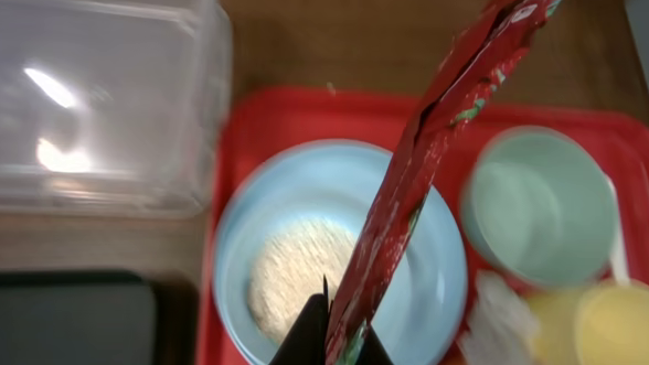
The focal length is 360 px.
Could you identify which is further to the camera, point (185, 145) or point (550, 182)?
point (550, 182)

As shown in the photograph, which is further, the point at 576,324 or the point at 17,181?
the point at 17,181

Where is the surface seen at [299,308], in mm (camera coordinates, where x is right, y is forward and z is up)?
(-17, 241, -85)

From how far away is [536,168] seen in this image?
30.1 centimetres

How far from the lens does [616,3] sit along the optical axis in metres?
0.38

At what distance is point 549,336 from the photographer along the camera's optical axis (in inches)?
8.67

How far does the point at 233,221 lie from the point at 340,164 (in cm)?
9.0

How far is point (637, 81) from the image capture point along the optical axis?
354mm

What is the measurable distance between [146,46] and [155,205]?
13.6 centimetres

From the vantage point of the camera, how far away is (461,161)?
30.9 cm

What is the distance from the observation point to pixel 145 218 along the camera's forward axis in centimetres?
27.2

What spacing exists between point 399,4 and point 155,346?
0.35 m

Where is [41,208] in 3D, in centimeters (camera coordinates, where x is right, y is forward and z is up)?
(-20.6, 26.5, -1.9)

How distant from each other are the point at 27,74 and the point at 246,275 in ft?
0.78

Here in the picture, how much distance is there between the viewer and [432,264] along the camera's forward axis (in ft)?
0.91

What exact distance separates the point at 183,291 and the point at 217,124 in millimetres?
128

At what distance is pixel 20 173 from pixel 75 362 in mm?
142

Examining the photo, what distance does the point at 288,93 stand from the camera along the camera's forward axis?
0.29 meters

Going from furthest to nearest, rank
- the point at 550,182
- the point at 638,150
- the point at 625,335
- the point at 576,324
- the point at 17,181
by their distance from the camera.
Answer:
1. the point at 638,150
2. the point at 550,182
3. the point at 17,181
4. the point at 625,335
5. the point at 576,324

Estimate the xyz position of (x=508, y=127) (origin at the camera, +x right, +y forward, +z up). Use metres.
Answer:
(0.169, 0.322, 0.051)

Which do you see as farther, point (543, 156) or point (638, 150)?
point (638, 150)

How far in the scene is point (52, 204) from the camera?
266 mm

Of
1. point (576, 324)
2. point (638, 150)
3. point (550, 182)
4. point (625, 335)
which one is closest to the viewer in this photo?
point (576, 324)
